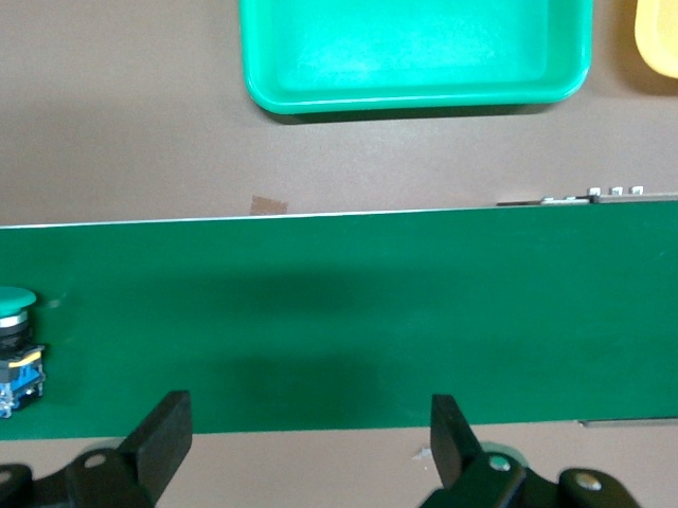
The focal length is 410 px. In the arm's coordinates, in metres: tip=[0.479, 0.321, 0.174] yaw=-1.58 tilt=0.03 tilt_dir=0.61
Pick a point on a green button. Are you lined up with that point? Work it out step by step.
Green button: at (15, 298)
Spot straight below the gripper: (326, 329)
Offset right in the image ~ -0.202 m
Offset up in the image ~ 0.025 m
Image right, in the arm's axes = (cos(yaw), sin(yaw)) = (cos(-1.58), sin(-1.58)) = (-0.009, -1.000)
Image up, in the arm's axes = (-sin(yaw), cos(yaw)) = (1.000, -0.009)
Move = offset right * image right + offset up * image up = -0.202 * (-0.009, -1.000) + 0.025 * (1.000, -0.009) = (0.027, 0.202) m
Target = tip + move = (0.479, 0.321) + (0.027, 0.202) = (0.506, 0.523) m
Length of the move = sqrt(0.027**2 + 0.202**2) = 0.204 m
Lined up (within 0.02 m)? 0.204 >= 0.02, so no
